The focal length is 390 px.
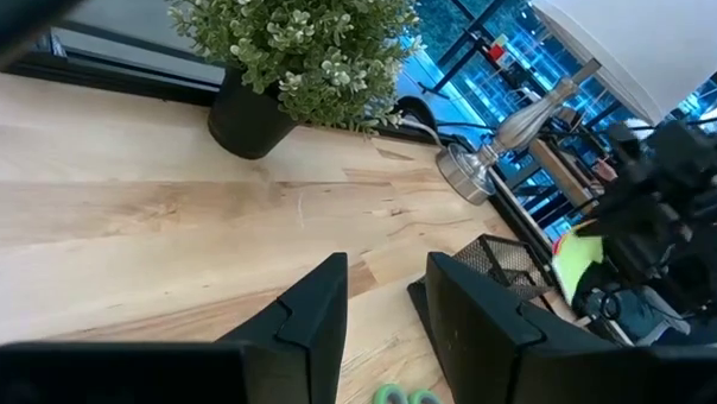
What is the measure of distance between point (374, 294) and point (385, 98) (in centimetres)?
18.2

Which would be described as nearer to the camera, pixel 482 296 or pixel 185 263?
pixel 482 296

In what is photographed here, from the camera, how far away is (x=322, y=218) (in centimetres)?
39.0

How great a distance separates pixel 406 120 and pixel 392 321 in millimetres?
446

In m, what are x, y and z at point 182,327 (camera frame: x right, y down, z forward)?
(-0.107, 0.076, 0.231)

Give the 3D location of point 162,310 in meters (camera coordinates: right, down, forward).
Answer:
(-0.119, 0.066, 0.229)

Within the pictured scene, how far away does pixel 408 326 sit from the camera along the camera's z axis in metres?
0.369

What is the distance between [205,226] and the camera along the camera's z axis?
0.290 metres

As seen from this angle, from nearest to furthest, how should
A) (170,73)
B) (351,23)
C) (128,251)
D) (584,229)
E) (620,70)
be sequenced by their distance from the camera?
1. (128,251)
2. (351,23)
3. (170,73)
4. (584,229)
5. (620,70)

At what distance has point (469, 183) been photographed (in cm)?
69.2

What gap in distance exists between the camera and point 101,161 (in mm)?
266

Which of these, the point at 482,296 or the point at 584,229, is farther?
the point at 584,229

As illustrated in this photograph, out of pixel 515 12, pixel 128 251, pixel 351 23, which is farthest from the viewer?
pixel 515 12

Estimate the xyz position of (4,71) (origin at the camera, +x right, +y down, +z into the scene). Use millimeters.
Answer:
(-241, -88, 257)

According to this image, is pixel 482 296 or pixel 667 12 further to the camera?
pixel 667 12

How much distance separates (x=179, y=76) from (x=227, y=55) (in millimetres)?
132

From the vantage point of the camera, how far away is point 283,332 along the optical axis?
0.205ft

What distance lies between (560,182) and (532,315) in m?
1.830

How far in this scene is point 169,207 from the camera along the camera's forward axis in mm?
279

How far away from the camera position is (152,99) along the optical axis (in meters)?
0.336

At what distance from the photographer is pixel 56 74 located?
278 millimetres

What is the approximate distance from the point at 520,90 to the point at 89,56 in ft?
14.432

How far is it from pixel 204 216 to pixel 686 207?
422 millimetres
